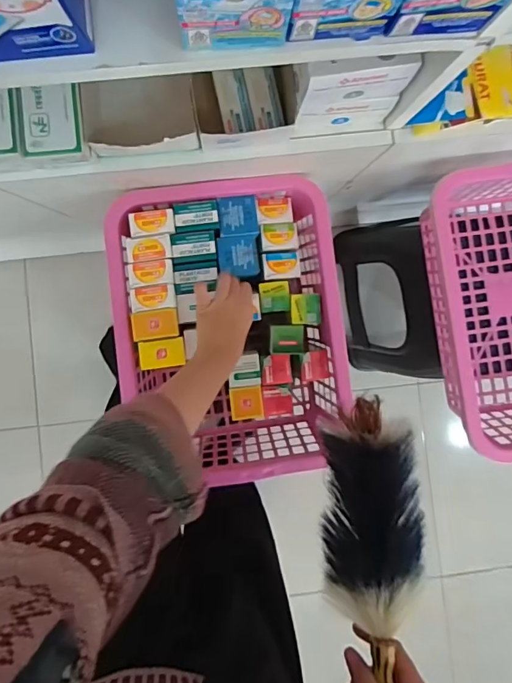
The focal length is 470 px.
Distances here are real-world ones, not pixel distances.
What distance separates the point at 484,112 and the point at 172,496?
1.770 ft

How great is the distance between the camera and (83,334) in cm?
129.0

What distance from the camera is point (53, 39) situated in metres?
0.29

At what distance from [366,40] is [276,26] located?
80 mm

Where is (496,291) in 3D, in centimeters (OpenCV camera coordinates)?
(40.6, -9.1, 79.2)

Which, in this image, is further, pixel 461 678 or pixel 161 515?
pixel 461 678

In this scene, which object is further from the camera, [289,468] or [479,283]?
[479,283]

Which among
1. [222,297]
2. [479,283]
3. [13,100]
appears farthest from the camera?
[479,283]

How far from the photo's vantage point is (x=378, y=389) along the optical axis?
1.31 metres

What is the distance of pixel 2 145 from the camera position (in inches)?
17.93

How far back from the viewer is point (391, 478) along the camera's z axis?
48.7cm

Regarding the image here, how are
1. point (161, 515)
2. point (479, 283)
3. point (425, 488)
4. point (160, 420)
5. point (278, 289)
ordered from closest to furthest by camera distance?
point (161, 515) → point (160, 420) → point (278, 289) → point (479, 283) → point (425, 488)

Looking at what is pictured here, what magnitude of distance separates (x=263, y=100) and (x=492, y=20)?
0.862ft

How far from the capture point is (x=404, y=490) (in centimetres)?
49.5

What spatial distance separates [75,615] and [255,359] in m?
0.46

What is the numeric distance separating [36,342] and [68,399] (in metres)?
0.18

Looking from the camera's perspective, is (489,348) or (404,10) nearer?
(404,10)

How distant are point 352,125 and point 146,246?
1.024ft

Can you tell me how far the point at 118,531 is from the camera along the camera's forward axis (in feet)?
0.98

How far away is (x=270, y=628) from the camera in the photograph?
774mm

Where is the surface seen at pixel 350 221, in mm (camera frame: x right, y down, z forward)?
(249, -322, 1199)

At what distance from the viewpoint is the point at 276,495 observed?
1.25 metres

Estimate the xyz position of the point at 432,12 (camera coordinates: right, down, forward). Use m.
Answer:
(0.121, -0.225, 0.288)
